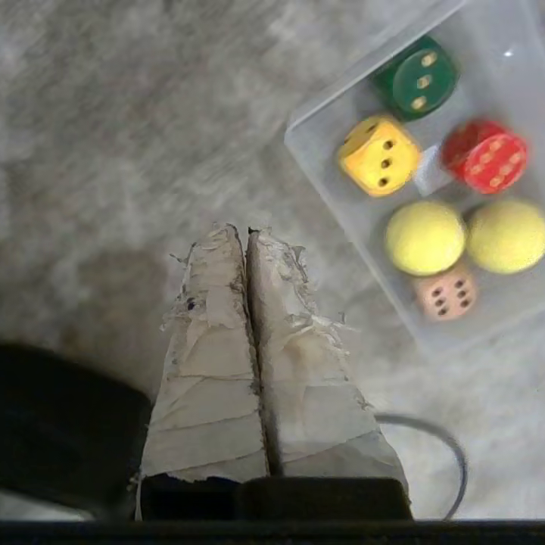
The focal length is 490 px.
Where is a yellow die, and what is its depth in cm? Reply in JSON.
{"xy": [378, 154], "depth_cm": 37.8}
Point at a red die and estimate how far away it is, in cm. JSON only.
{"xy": [486, 156], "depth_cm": 38.5}
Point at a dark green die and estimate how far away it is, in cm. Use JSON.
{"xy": [415, 78], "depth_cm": 35.5}
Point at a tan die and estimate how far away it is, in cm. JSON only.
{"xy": [443, 294], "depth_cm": 43.8}
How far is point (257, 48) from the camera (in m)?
0.393
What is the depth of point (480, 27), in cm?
38.4
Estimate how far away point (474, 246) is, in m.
0.426
